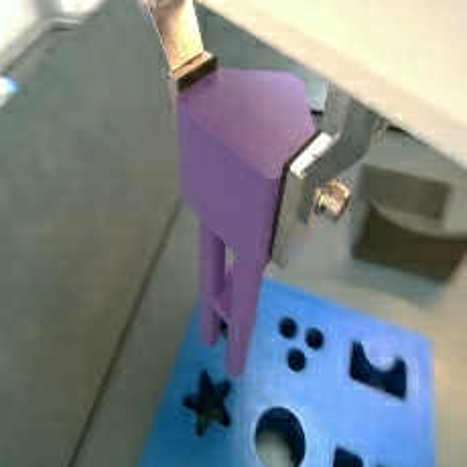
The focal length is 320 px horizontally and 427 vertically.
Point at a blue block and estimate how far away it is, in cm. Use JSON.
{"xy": [348, 394], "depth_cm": 28.2}
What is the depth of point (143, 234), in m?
0.406
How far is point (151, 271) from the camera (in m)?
0.414
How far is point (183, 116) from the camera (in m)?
0.134
